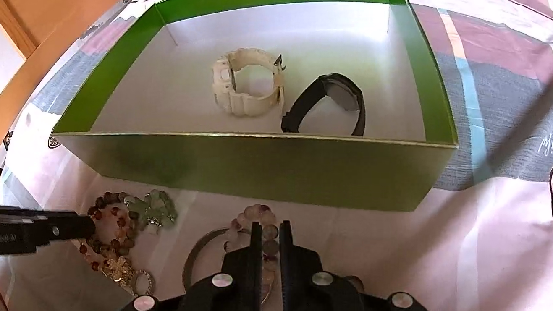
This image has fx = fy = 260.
quick depth q: does the green box near [319, 169] need to go farther from the cam or closer to the cam to get to the cream watch near [235, 103]?
Farther

If the cream watch near [235, 103] were slid to the green box near [319, 169], which way would it move in the image, down or up?
Down

To put the green box near [319, 169] at the black watch near [335, 86], which way in the frame must it move? Answer with up or down.
Up

Which way across the photo must the green box near [319, 169] be dragged so that it reaches the cream watch near [235, 103]? Answer right or left.
Left

Keeping the cream watch near [235, 103] where it is, which way must the black watch near [335, 86] be moved to reach it, right or left?
Left

is the cream watch near [235, 103] too wide for a gripper opening of 10 cm?
No

